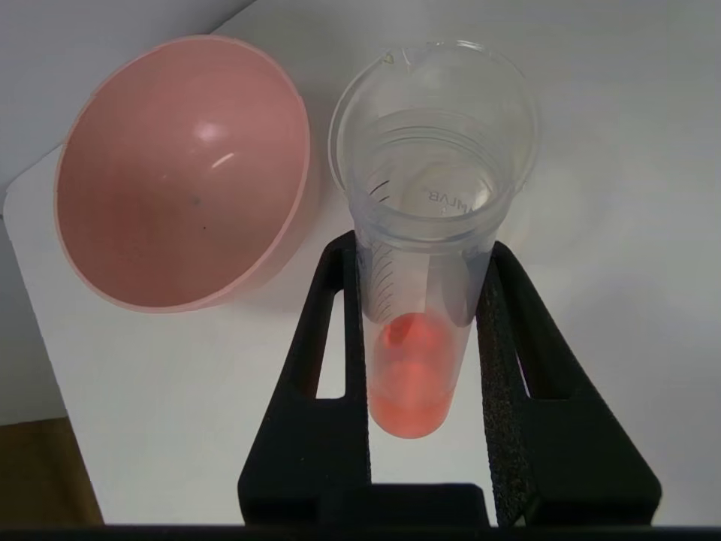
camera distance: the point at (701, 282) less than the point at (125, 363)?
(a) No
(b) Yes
b
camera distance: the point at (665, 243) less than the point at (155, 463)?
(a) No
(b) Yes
b
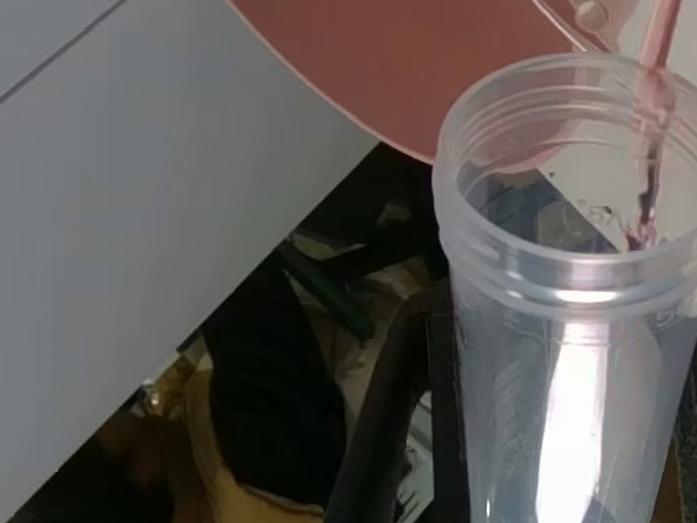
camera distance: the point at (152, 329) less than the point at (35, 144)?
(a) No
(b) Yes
a
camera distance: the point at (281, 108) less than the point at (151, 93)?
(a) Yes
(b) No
b
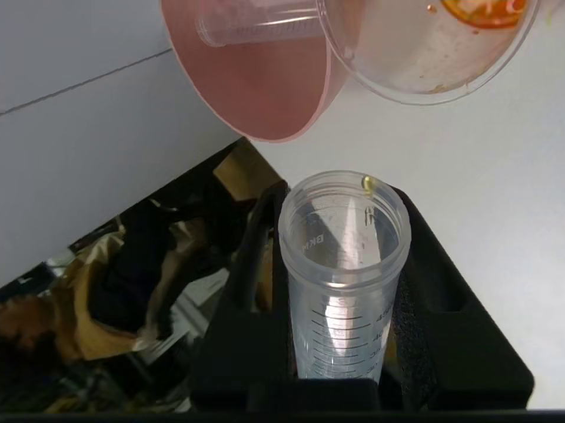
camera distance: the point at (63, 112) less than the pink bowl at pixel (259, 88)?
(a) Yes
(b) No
b
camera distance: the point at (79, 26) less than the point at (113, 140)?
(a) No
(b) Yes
b
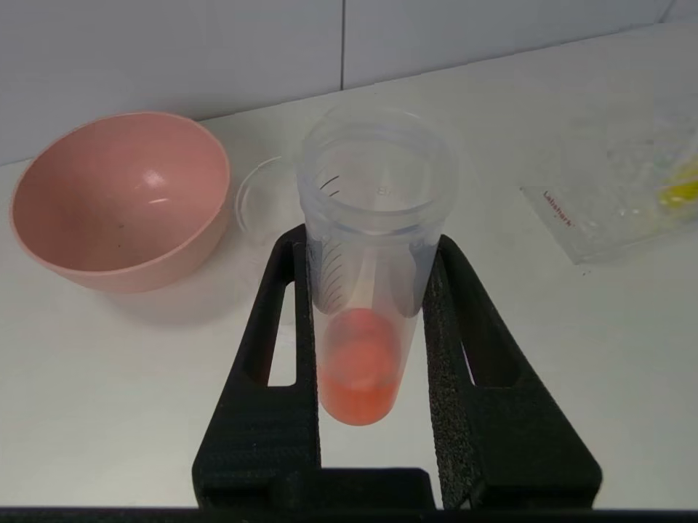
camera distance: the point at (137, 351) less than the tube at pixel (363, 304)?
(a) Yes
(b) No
b
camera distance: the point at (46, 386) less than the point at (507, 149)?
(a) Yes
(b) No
a
